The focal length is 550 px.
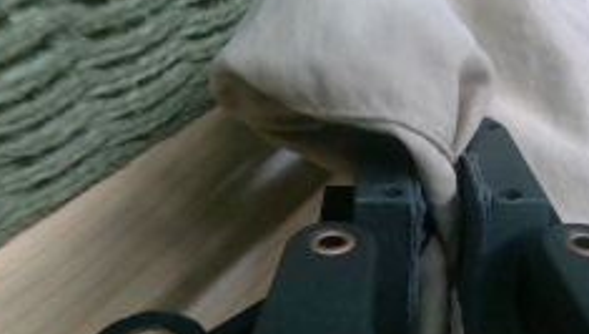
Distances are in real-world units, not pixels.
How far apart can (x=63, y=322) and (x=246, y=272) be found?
4.7 centimetres

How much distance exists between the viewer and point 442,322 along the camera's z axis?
9.3cm

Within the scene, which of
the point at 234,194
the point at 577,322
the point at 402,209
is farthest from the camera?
the point at 234,194

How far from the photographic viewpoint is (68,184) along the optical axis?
0.528 feet

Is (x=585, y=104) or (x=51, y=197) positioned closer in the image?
(x=585, y=104)

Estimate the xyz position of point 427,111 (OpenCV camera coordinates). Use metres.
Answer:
(0.023, -0.010, 0.093)

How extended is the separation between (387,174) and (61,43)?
82 mm

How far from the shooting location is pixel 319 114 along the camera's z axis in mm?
94

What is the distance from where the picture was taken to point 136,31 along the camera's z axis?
142mm

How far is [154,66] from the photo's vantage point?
0.508ft

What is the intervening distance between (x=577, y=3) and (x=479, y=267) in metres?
0.138

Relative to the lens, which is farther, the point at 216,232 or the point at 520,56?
the point at 216,232

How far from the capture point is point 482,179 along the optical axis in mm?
82

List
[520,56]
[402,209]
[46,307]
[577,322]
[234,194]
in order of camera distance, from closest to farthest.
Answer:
[577,322] → [402,209] → [520,56] → [46,307] → [234,194]

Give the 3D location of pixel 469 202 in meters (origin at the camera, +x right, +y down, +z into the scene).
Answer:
(0.027, 0.006, 0.082)

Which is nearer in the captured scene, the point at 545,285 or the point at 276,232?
the point at 545,285

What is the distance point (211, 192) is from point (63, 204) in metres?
0.040

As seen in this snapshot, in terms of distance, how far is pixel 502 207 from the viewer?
7.5cm

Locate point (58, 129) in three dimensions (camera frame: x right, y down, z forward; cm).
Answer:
(-5.8, -1.0, 14.5)

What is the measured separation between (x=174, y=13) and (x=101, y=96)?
0.028 m

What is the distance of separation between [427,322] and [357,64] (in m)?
0.046

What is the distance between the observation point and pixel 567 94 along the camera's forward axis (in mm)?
129

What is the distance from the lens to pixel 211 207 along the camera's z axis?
0.172 m
